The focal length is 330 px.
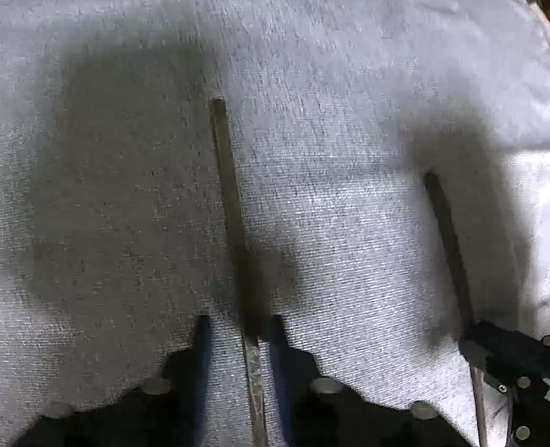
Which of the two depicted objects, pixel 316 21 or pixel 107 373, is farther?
pixel 316 21

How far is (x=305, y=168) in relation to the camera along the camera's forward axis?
13.5cm

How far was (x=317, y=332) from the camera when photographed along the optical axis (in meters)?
0.13

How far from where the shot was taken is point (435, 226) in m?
0.15

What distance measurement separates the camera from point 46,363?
0.10 meters

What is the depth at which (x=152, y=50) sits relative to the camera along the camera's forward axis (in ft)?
0.42

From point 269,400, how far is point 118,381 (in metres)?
0.06

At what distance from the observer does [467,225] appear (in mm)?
151

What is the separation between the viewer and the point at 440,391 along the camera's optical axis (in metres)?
0.14

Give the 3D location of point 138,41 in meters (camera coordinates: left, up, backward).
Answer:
(0.062, 0.089, -0.128)

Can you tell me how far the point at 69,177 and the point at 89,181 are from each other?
0.39 inches

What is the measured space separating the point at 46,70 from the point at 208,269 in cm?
12.7

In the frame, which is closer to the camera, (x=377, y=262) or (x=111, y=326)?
(x=111, y=326)

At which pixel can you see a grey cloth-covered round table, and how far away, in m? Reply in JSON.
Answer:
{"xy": [26, 144], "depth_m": 0.111}

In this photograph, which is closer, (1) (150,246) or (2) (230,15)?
(1) (150,246)

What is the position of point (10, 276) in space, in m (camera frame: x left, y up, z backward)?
(0.111, -0.021, -0.102)

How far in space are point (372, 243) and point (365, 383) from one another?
6.3 cm

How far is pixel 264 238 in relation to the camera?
0.419 feet
